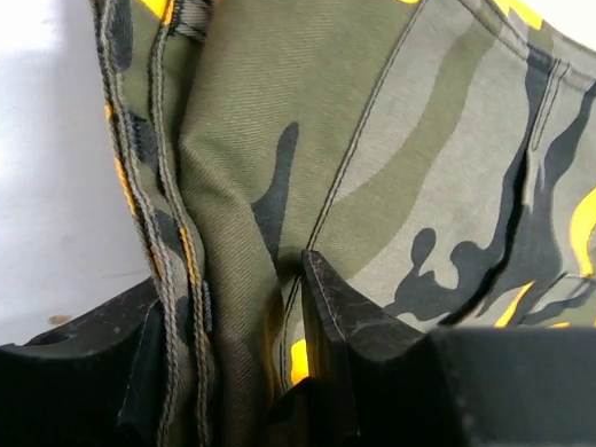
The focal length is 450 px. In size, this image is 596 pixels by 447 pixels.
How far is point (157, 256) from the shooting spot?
0.098 meters

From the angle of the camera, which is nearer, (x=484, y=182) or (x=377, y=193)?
(x=377, y=193)

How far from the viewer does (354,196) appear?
160 millimetres

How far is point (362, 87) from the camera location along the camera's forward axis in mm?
154

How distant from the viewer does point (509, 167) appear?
0.219 meters

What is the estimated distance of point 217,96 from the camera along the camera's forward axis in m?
0.117

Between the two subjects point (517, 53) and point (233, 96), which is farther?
point (517, 53)

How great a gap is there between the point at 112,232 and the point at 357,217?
0.288 feet

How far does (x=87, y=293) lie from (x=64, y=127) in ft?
0.195

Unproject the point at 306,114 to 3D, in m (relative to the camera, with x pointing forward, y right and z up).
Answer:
(0.140, 0.003, 0.034)

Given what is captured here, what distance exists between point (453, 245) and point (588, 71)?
11.4 centimetres

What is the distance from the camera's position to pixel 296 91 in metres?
0.134

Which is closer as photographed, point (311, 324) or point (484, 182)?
point (311, 324)

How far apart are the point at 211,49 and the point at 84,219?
0.247ft

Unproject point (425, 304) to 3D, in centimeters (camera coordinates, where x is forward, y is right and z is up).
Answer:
(20.4, 5.6, -3.6)

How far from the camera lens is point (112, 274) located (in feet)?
0.530

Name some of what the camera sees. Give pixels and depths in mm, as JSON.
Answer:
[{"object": "trousers", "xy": [393, 136], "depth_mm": 168}]

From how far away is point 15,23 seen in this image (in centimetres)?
12.6
